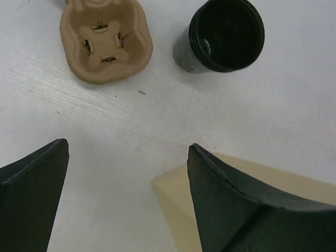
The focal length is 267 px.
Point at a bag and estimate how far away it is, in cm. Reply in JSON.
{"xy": [172, 214], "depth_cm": 40.8}
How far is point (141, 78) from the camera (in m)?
0.397
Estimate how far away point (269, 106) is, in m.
0.443
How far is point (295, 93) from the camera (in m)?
0.453
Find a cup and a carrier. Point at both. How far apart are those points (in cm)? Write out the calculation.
Cup: pixel (221, 33), depth ≈ 36.1 cm
Carrier: pixel (98, 15), depth ≈ 33.5 cm
Difference in the image plane ≈ 16.6 cm
Depth difference = 36.1 - 33.5 = 2.6 cm
Straight-line distance = √(difference in the image plane² + depth difference²) = √(16.6² + 2.6²) = 16.8 cm
